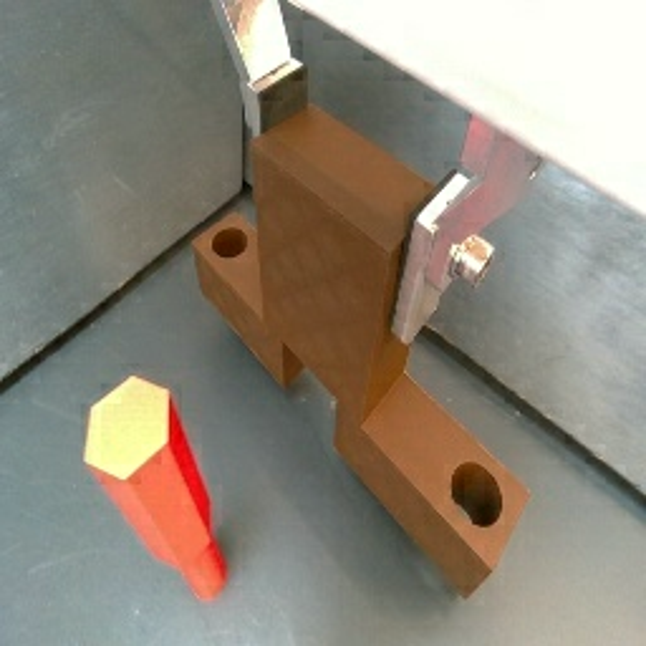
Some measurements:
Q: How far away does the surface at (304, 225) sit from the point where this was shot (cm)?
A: 14 centimeters
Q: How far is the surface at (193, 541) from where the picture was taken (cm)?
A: 13 centimeters
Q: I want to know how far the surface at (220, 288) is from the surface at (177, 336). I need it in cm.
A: 4 centimeters
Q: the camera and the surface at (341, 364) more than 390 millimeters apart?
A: No
